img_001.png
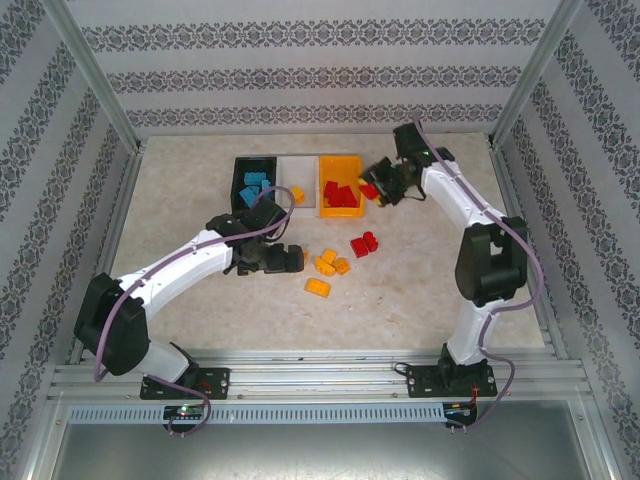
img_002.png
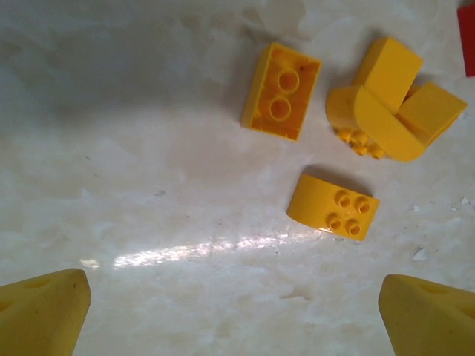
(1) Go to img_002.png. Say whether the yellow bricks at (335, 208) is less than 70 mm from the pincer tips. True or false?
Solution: False.
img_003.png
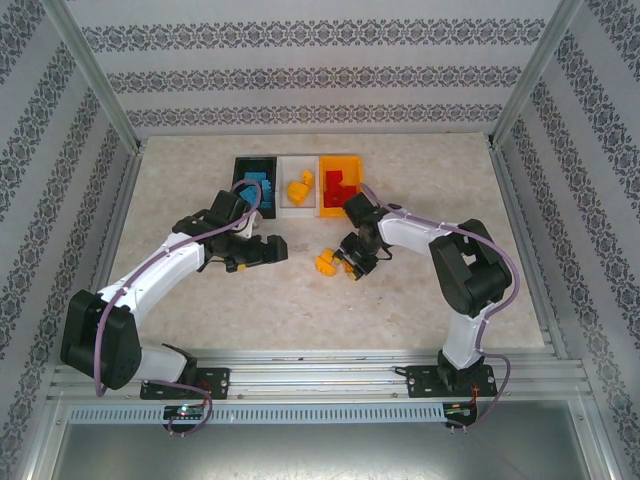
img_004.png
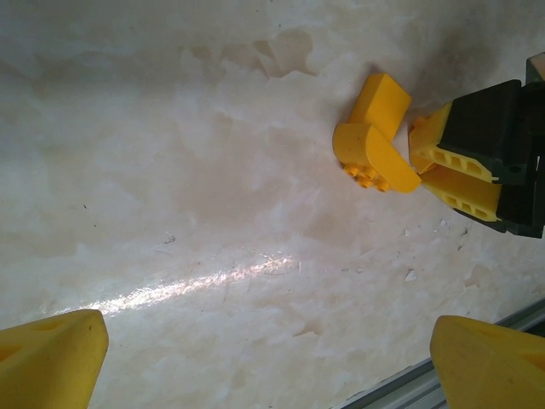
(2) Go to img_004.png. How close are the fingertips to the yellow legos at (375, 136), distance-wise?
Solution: 148 mm.
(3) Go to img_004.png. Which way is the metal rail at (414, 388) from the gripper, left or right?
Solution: Right.
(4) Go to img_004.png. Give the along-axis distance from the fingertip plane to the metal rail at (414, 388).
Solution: 157 mm.
